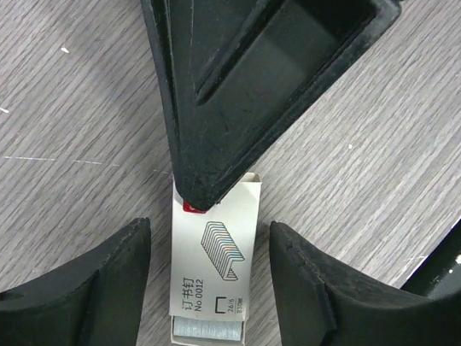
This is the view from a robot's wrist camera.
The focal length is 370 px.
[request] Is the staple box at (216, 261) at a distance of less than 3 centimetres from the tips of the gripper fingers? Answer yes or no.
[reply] Yes
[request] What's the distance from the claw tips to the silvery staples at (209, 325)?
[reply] 3.7 centimetres, roughly.
